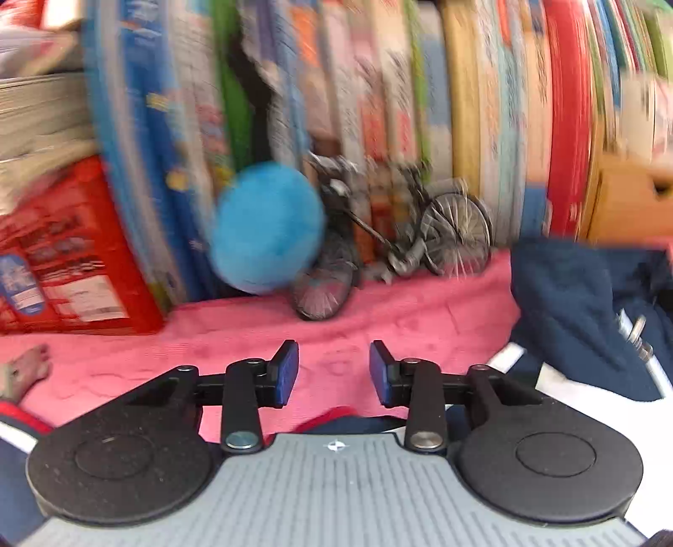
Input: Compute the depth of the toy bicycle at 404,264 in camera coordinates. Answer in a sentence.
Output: The distance from the camera to the toy bicycle at 404,264 comes out to 21.7 cm.
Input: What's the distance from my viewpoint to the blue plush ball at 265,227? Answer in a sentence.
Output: The estimated depth of the blue plush ball at 265,227 from the camera is 16.7 cm.
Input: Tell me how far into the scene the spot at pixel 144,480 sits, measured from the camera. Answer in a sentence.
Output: In camera coordinates, the spot at pixel 144,480 has a depth of 4.1 cm.
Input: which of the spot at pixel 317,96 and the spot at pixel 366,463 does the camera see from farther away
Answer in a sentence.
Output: As for the spot at pixel 317,96 and the spot at pixel 366,463, the farther away is the spot at pixel 317,96.
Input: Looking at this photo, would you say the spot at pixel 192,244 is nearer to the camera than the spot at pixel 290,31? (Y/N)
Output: N
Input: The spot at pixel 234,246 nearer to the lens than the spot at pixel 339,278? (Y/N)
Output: Y
